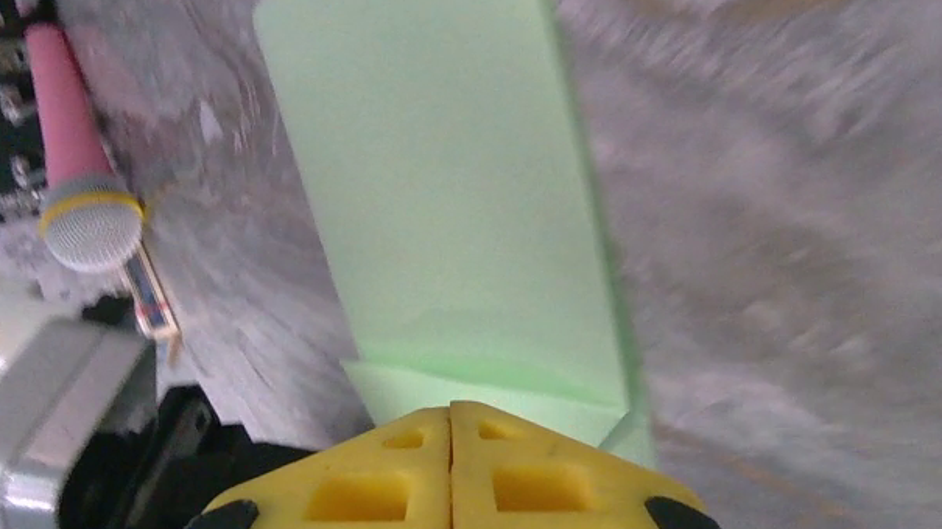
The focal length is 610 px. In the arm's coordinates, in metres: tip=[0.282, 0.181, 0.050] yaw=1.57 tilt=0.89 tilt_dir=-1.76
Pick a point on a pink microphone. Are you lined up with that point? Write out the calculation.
Pink microphone: at (78, 157)
Where the gripper would land if it went straight down: (598, 351)
Offset right in the picture ≈ -0.337 m
Offset up in the picture ≈ -0.010 m (as if seen from straight overhead; perspective puts the point's pixel above the landing spot)
Picture right, in the arm's axes = (cos(yaw), sin(yaw)) = (cos(1.57), sin(1.57)) = (0.001, 1.000)
Picture up, in the arm's axes = (-sin(yaw), cos(yaw)) = (-1.000, 0.001)
Move = offset right × picture right + offset up × picture up = -0.337 × (0.001, 1.000) + (-0.010) × (-1.000, 0.001) = (0.010, -0.337) m
Target = tip + move = (0.282, 0.181) + (0.010, -0.337) = (0.292, -0.156) m
Length of the move = √(0.010² + (-0.337)²) = 0.337 m
Lined up (within 0.02 m)? 0.337 ≥ 0.02, so no
